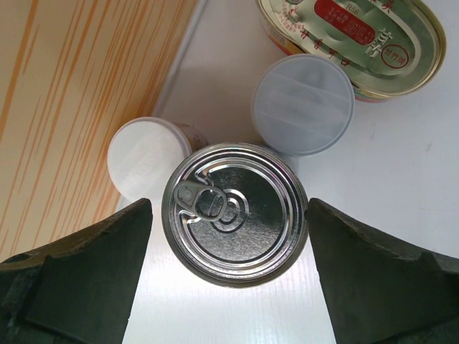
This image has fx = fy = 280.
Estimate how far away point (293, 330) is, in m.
0.277
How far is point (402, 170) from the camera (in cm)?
24.3
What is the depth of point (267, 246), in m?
0.161
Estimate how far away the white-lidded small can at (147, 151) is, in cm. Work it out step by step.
Actual span ≈ 6.6 cm
Edges: (119, 192), (168, 121)
Span in the image = sqrt((168 - 119)^2 + (192 - 121)^2) = 86 px
Depth = focal length * actual span / span in the image = 280 * 6.6 / 86 = 21.5 cm
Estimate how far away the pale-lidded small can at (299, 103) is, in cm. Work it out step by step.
Actual span ≈ 6.5 cm
Edges: (260, 81), (345, 130)
Span in the image = sqrt((345 - 260)^2 + (130 - 81)^2) = 98 px
Depth = focal length * actual span / span in the image = 280 * 6.5 / 98 = 18.6 cm
